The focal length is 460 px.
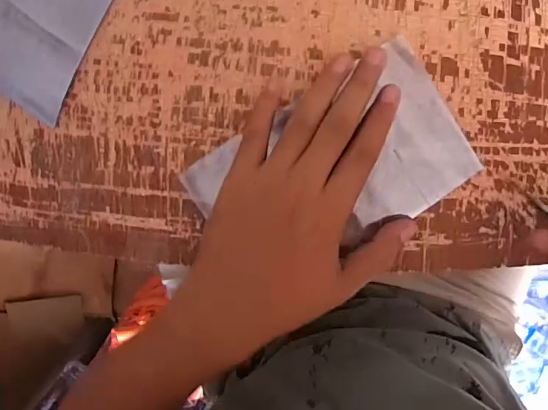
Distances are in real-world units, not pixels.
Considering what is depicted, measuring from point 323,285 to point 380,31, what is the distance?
163 millimetres

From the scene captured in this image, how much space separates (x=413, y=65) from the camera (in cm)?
27.0

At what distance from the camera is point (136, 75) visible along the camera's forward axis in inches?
11.07

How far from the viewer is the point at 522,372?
1.202 m

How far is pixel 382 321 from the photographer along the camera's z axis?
0.403 m

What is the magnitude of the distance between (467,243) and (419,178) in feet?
0.189

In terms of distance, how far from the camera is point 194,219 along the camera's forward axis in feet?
0.976

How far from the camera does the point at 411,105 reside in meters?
0.278

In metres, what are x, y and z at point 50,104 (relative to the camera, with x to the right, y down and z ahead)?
(-0.158, -0.059, 0.284)

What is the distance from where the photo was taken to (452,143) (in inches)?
10.89

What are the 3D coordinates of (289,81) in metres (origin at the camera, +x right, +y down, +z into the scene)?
(0.008, -0.076, 0.277)

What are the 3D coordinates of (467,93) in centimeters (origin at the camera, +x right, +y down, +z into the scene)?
(12.5, -7.2, 27.2)

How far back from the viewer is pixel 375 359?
0.355 meters

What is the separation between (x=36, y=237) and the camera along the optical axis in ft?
1.015
